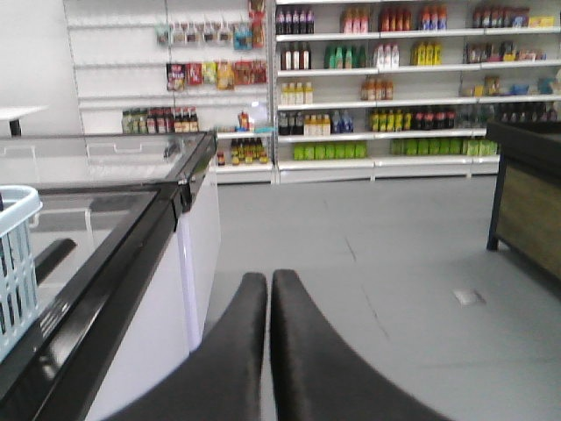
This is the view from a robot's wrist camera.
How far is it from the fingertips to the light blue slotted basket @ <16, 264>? 0.408 meters
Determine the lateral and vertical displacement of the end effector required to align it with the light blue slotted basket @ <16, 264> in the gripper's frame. left by 0.249 meters / down by 0.157 meters
